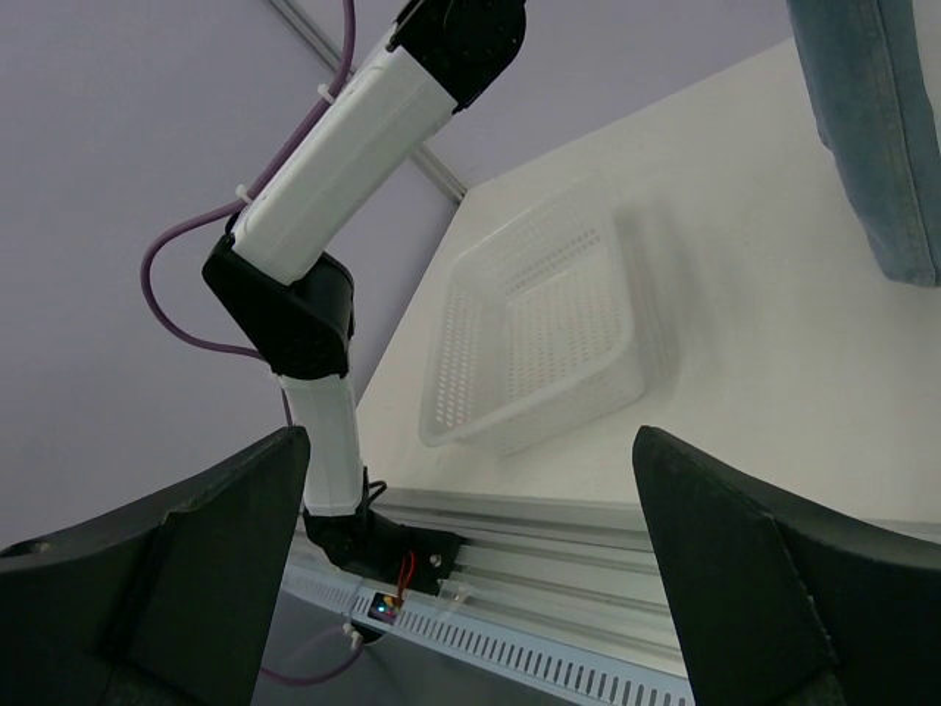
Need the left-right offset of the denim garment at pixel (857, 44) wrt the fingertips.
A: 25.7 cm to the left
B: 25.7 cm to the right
B
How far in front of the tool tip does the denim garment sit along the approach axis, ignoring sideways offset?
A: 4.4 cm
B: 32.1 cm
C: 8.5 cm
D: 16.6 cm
B
